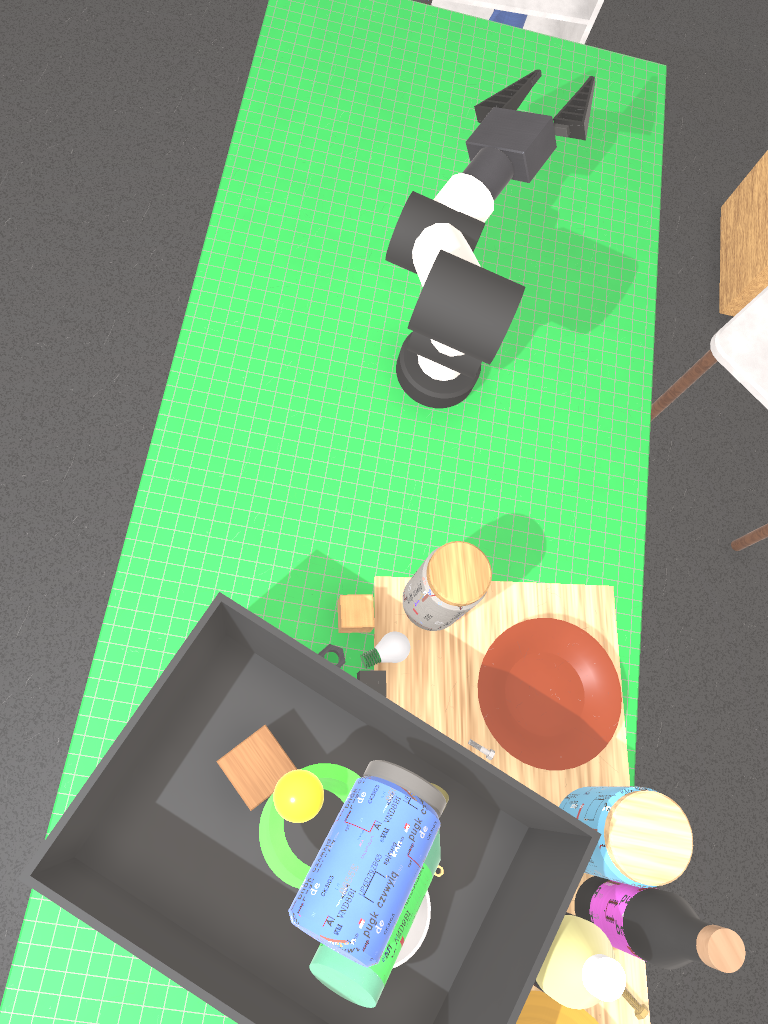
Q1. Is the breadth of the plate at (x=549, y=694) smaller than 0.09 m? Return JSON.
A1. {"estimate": false}

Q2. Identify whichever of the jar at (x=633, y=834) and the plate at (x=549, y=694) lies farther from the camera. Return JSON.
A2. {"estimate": "plate"}

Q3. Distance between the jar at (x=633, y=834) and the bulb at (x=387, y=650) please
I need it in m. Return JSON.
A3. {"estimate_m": 0.287}

